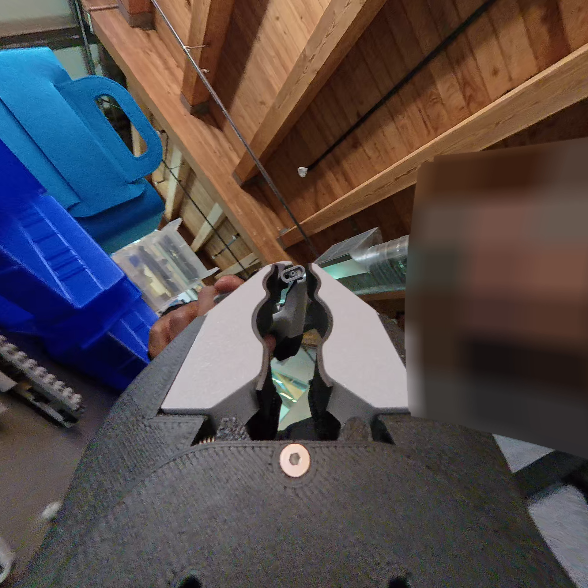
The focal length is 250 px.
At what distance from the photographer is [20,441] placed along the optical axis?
5.65 inches

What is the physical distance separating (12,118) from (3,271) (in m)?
0.424

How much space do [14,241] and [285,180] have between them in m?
3.749

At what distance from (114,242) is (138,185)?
14.2cm

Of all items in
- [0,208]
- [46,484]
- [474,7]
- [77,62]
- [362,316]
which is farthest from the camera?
[77,62]

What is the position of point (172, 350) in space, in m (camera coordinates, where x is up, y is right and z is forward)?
(-0.018, -0.040, 0.080)

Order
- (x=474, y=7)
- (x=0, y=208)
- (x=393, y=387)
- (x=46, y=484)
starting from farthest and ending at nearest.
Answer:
(x=474, y=7) > (x=0, y=208) > (x=46, y=484) > (x=393, y=387)

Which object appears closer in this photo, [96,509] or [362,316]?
[96,509]

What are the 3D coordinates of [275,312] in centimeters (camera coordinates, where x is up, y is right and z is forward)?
(-1.4, -1.4, 18.7)

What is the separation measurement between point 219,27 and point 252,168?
1425 millimetres

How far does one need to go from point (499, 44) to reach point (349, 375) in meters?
2.579

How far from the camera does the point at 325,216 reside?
10.394 ft

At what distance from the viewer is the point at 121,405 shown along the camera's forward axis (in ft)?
0.212

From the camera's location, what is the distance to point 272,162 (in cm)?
360.6

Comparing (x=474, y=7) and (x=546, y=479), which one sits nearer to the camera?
(x=546, y=479)

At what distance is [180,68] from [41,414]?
524.0cm

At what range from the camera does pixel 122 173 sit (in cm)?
47.3

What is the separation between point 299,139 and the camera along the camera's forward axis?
10.027 feet

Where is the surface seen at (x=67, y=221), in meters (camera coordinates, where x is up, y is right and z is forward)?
(0.096, -0.302, 0.328)

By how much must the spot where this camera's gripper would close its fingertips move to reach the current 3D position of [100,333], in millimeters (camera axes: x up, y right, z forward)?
(-58, -201, 103)

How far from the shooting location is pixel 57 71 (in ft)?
1.430

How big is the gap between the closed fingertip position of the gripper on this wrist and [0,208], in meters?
0.464

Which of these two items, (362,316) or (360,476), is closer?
(360,476)

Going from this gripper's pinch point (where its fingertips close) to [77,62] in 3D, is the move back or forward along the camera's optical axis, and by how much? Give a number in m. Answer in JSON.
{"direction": "forward", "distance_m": 3.821}

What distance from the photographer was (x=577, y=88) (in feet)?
4.316

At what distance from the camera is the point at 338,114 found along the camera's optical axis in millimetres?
2557

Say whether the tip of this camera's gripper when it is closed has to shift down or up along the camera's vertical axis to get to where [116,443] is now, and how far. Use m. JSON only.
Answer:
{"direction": "down", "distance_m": 0.051}
